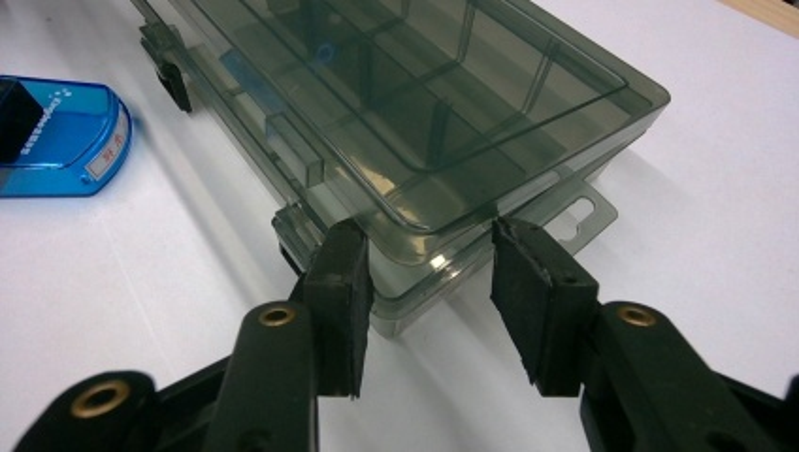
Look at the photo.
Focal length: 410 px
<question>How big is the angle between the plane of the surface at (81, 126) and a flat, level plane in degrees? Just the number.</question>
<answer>3</answer>
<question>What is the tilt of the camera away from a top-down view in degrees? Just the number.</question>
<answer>31</answer>
